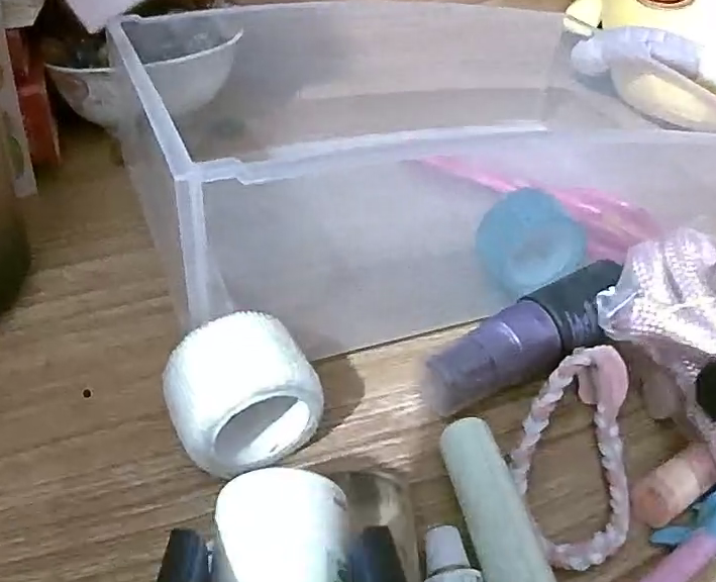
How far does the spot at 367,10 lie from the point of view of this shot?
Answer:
287 mm
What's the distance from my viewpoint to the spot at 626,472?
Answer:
175 mm
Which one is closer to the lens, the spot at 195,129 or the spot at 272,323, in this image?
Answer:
the spot at 272,323
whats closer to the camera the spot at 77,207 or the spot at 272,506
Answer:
the spot at 272,506
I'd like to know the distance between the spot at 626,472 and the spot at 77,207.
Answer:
245 mm
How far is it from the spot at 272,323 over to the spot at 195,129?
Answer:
167 mm
